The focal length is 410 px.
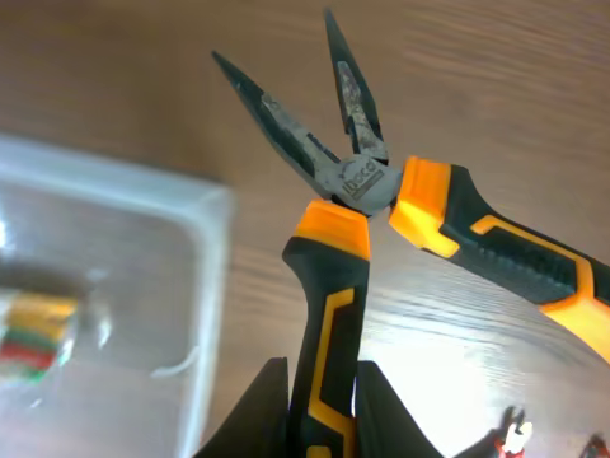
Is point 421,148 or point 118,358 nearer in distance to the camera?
point 421,148

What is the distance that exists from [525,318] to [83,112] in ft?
1.102

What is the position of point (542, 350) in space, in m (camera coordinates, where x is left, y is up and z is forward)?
(-0.182, -0.093, 0.308)

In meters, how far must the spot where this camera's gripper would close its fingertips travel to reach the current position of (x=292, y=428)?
0.017

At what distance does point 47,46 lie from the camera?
0.250m

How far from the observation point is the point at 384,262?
0.944 ft

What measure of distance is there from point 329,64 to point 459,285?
17.6 centimetres

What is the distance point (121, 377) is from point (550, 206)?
336 millimetres

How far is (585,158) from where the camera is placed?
0.265 m

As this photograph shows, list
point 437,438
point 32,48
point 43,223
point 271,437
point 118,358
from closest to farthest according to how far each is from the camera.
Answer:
point 271,437, point 32,48, point 43,223, point 118,358, point 437,438

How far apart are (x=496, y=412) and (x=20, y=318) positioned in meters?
0.353

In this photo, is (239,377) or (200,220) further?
(239,377)

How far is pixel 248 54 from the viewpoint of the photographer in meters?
0.249

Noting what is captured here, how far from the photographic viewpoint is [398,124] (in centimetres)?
25.9

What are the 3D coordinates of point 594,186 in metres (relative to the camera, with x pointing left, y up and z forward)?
(-0.196, 0.029, 0.270)

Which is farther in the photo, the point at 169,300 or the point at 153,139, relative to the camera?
the point at 169,300

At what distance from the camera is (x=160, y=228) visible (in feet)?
0.927

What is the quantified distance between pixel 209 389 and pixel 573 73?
1.103ft

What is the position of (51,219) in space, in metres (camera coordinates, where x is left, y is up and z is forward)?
(0.170, 0.006, 0.282)

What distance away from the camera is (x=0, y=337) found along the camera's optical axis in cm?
26.7

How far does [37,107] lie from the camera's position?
0.854 ft

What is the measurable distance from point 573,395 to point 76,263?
0.390 meters

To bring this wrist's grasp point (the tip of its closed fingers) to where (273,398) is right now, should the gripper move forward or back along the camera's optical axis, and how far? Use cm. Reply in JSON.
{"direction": "back", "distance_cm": 2.2}

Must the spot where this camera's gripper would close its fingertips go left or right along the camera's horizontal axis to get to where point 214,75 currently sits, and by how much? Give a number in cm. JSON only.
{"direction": "left", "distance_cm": 5.8}

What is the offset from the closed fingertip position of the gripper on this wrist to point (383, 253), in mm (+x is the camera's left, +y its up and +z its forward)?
(-52, 17, 191)

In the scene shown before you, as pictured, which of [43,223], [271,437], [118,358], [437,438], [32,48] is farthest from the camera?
[437,438]

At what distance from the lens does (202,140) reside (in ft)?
0.868
